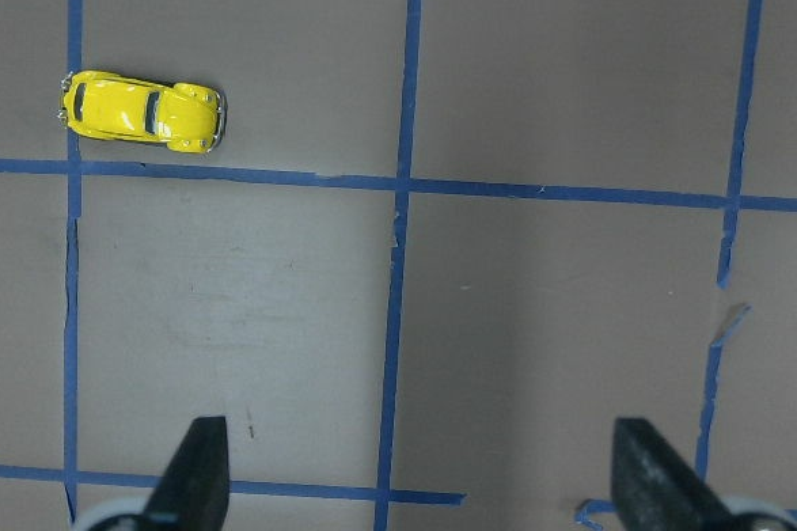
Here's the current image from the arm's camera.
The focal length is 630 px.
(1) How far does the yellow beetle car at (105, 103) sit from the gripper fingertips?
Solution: 13.6 inches
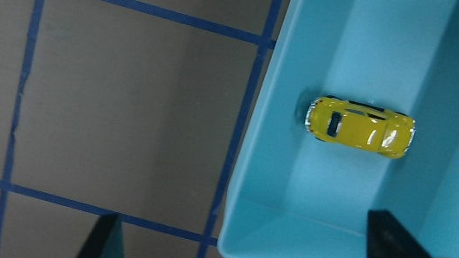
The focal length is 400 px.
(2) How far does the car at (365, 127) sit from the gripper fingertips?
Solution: 10.9 inches
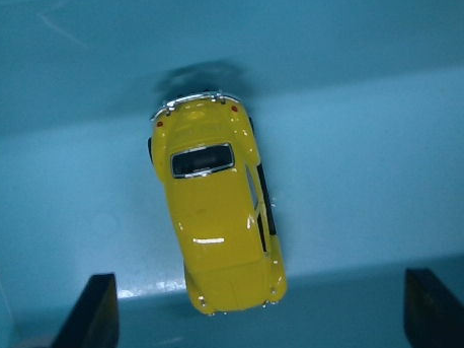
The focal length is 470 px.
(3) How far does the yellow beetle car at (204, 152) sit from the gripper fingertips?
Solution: 2.2 inches
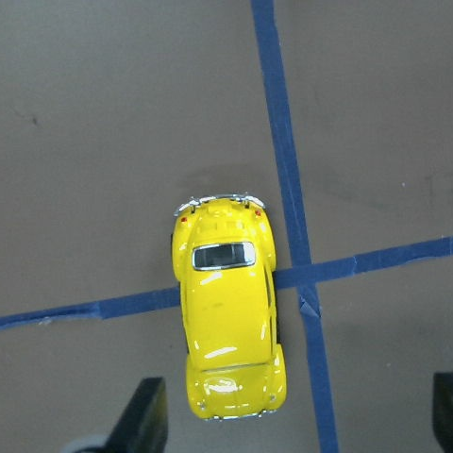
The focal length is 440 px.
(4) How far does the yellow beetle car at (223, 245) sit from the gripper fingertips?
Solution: 2.5 inches
